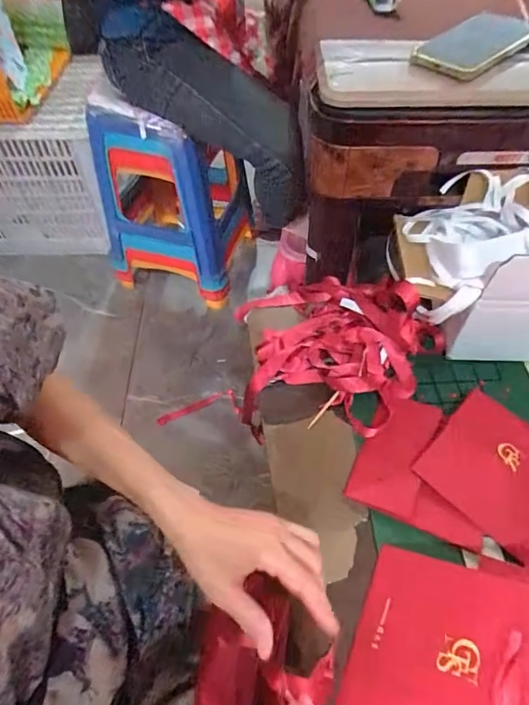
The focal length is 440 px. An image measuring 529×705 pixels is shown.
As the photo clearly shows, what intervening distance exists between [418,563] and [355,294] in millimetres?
352

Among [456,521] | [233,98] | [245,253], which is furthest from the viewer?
[245,253]

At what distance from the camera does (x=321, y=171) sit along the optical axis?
1.747 feet

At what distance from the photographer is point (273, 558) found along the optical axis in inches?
13.27

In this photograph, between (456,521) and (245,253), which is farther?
(245,253)

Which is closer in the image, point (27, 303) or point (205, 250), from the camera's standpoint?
point (27, 303)

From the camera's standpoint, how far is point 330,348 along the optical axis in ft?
1.87

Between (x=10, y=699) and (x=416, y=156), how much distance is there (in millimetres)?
608

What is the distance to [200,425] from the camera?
109.7cm

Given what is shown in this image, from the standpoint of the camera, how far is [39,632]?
1.078ft

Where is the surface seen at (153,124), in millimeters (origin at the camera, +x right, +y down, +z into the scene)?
(-234, -482, 920)

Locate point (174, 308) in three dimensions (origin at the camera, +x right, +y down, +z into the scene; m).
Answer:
(-0.271, -0.132, 1.321)

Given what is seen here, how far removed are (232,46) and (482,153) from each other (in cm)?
63.1

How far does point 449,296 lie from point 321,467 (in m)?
0.26

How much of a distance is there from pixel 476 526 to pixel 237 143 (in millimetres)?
805

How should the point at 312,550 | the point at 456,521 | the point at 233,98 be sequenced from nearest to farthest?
the point at 312,550, the point at 456,521, the point at 233,98

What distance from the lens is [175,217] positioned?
152.2 cm

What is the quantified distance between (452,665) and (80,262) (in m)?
1.44

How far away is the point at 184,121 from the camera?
36.71 inches

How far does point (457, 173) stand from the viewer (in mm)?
507

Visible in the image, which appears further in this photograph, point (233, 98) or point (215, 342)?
point (215, 342)

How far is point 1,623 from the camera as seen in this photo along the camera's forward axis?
27.8 centimetres

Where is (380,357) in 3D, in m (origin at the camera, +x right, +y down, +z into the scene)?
(0.147, 0.006, 0.554)
